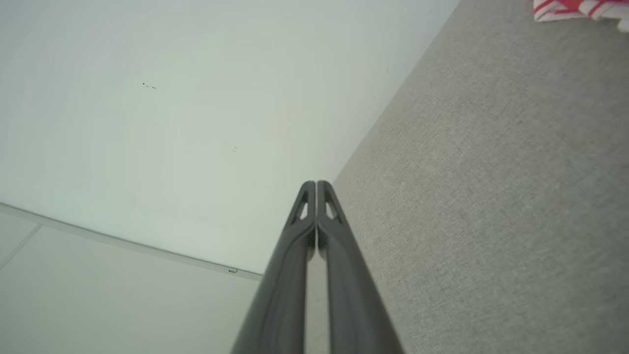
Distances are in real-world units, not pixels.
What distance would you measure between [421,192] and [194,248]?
1032 mm

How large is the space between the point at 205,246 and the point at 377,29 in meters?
0.987

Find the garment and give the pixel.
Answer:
(572,9)

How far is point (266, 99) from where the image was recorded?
622 millimetres

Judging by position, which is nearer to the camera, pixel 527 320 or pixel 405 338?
pixel 527 320

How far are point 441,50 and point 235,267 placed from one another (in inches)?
43.37

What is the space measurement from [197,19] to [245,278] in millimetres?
1036

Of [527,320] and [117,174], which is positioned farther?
[117,174]

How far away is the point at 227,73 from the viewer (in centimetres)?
59.1

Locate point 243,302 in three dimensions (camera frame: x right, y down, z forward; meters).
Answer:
(-0.311, 0.575, 1.056)

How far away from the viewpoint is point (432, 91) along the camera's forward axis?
0.964ft

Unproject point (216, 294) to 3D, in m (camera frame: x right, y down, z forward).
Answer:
(-0.422, 0.531, 1.036)

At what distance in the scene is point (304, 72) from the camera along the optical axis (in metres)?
0.579

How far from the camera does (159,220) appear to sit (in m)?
0.852

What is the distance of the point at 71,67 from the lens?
1.708ft

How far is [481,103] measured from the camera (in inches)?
8.42

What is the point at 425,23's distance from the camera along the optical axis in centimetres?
50.5

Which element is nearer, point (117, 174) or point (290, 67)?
point (290, 67)
